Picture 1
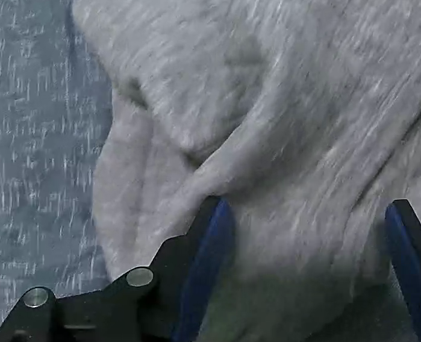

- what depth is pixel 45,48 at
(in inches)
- around 8.5in
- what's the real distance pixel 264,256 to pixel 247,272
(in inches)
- around 0.3in
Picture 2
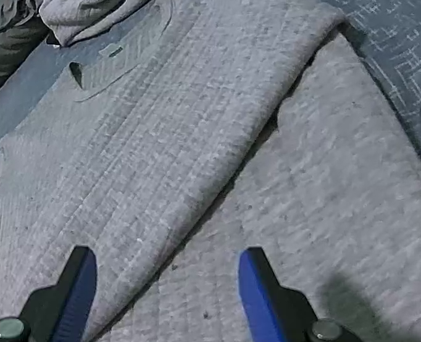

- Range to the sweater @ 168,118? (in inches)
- around 10.8in
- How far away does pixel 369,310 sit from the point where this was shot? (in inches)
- around 4.8in
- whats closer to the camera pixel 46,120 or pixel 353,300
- pixel 353,300
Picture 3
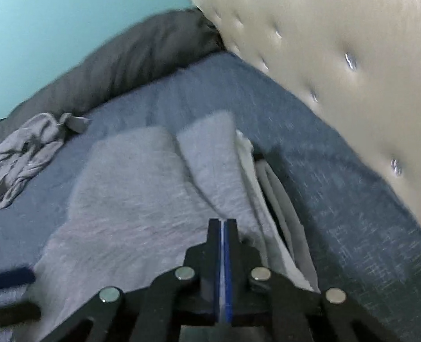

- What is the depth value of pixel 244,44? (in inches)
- around 22.0in
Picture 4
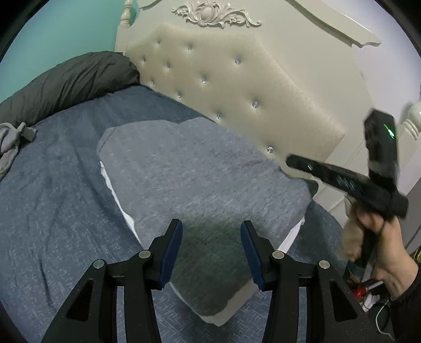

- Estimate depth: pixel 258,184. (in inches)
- around 8.0in
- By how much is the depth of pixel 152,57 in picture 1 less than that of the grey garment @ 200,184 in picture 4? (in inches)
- 1.9in
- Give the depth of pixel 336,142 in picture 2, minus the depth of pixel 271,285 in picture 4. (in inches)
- 4.2in
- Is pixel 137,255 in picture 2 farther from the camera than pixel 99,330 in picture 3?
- yes
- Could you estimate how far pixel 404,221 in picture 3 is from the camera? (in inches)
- around 7.9in
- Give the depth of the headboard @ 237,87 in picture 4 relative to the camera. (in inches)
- around 16.0in
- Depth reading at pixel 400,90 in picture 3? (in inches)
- around 6.7in
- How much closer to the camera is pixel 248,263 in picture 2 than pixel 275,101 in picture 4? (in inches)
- 9.9in
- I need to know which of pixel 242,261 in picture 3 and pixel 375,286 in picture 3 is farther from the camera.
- pixel 375,286 in picture 3
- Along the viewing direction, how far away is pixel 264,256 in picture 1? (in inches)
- around 4.8in
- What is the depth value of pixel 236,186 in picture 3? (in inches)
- around 7.1in
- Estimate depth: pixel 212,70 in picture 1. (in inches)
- around 5.1in
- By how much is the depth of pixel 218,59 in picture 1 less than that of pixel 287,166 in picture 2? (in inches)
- 2.3in
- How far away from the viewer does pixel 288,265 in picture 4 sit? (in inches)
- around 2.5in
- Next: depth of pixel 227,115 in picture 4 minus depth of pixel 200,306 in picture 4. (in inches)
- around 14.1in
